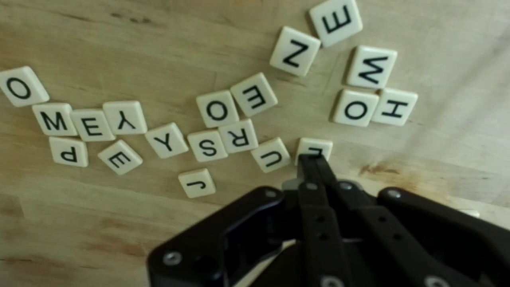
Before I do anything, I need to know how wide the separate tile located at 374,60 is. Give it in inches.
0.7 in
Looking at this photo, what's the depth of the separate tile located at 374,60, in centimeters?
13.6 cm
